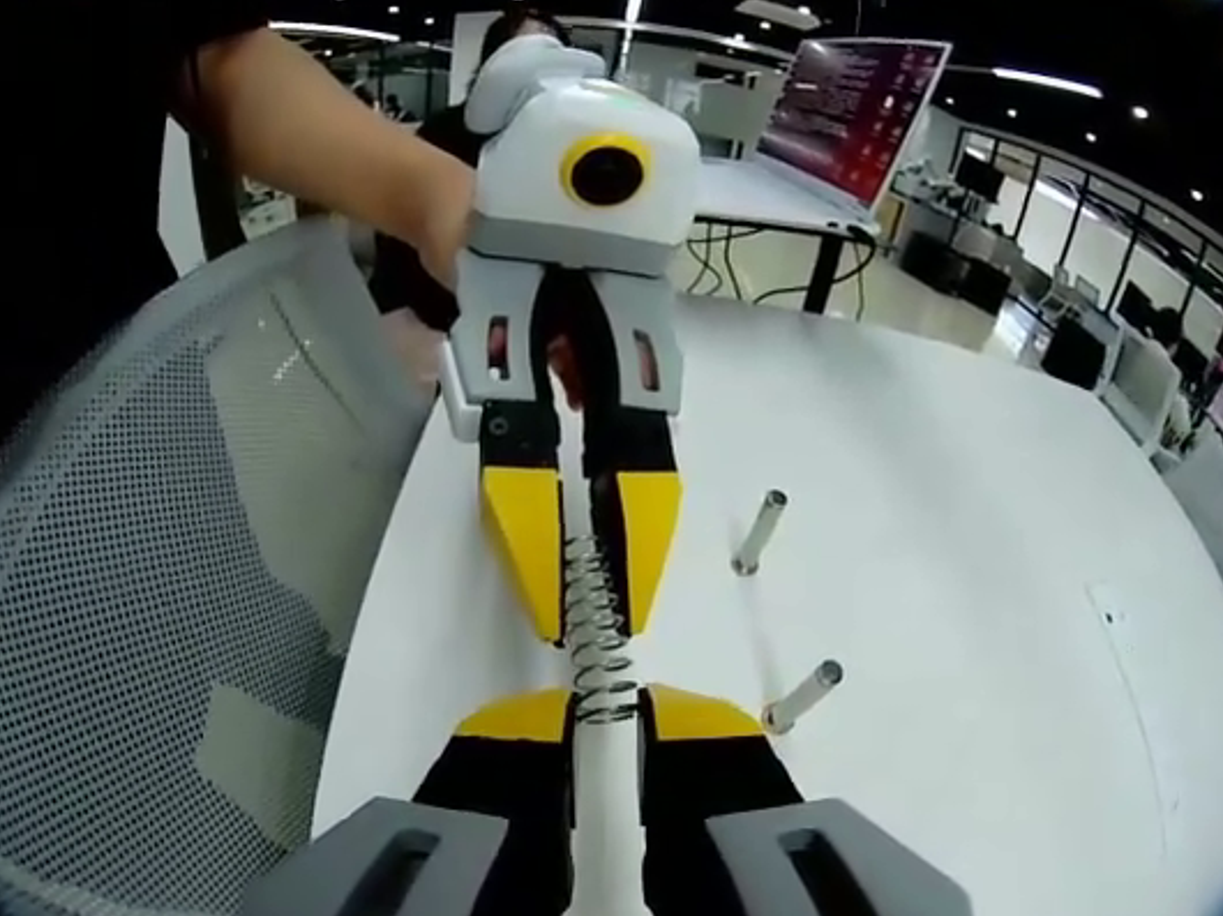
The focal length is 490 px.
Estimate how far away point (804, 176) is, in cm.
49.0
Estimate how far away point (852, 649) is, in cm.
23.5
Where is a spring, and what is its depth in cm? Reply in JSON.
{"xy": [596, 642], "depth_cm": 12.9}
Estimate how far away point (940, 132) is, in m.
3.427
